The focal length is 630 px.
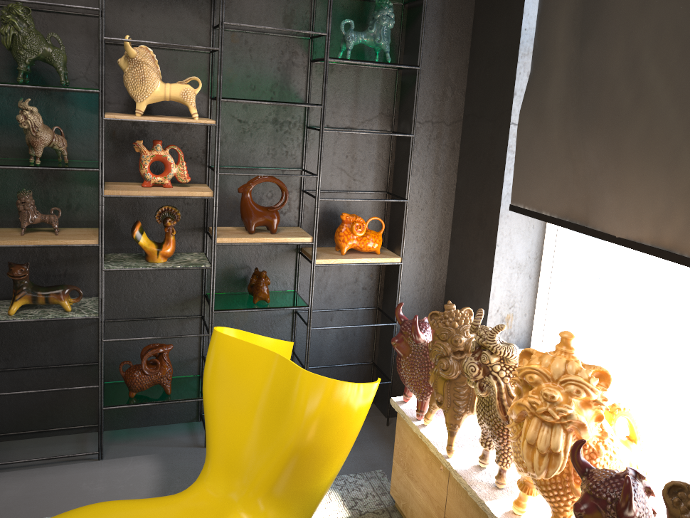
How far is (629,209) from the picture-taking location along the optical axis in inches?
89.4

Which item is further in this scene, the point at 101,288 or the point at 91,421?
the point at 91,421

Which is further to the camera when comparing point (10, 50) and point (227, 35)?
point (227, 35)

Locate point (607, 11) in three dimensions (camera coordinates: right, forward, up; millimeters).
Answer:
(986, 2313, 926)

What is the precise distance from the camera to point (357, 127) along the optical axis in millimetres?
3341

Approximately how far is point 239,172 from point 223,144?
0.17 meters

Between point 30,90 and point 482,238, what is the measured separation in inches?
88.6

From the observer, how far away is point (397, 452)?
276cm

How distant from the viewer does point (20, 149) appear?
282 centimetres

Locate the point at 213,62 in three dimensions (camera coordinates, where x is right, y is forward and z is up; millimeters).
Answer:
(-642, 2997, 952)

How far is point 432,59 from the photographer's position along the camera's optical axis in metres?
3.19

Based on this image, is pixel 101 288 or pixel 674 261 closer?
pixel 674 261

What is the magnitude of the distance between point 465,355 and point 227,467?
0.92 metres

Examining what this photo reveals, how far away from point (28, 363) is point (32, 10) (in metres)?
1.65

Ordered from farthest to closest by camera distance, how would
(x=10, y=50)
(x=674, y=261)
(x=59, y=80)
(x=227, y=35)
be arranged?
1. (x=227, y=35)
2. (x=59, y=80)
3. (x=10, y=50)
4. (x=674, y=261)

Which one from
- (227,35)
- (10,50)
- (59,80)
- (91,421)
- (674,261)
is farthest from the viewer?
(91,421)

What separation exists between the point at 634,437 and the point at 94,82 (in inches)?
102

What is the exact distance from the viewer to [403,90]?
3.34 metres

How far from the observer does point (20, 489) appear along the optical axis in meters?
2.79

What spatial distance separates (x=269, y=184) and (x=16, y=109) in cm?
122

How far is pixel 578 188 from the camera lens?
2.55m

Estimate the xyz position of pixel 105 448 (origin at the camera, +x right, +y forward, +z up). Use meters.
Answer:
(-1.18, 3.15, -0.93)

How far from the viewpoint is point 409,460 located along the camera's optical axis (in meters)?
2.66
